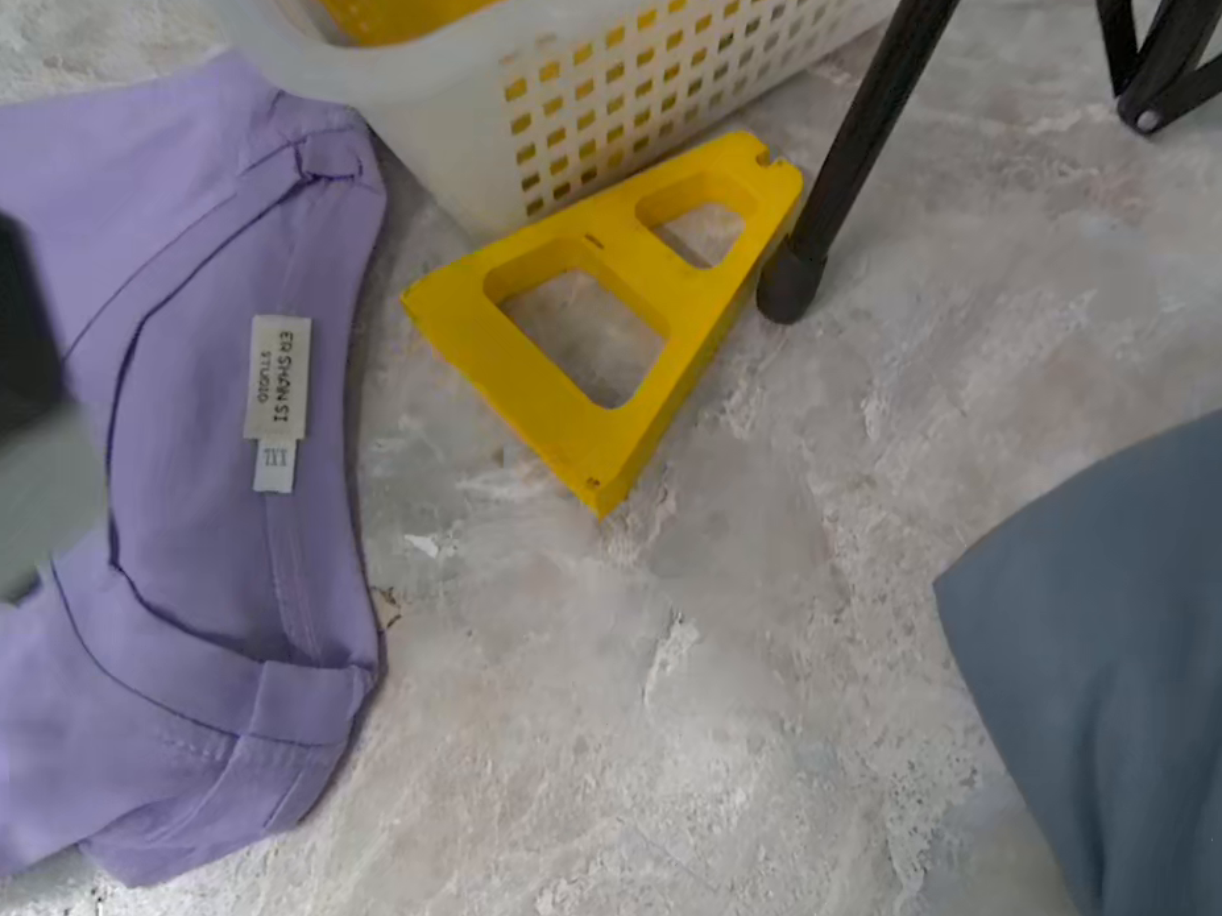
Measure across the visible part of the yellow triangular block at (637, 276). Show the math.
Physical size ≈ 12.3 cm
Endpoints: (497, 412), (768, 151)
Size in the image = √((768 − 497)² + (412 − 151)²) = 376 px
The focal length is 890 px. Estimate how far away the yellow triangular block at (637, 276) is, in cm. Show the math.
Depth = focal length × physical size ÷ size in the image = 890 × 12.3 ÷ 376 = 29.1 cm
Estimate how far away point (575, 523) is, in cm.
26.0
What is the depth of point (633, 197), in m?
0.29
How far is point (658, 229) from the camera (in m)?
0.30
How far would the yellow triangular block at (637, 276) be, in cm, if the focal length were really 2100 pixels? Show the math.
Depth = focal length × physical size ÷ size in the image = 2100 × 12.3 ÷ 376 = 68.7 cm
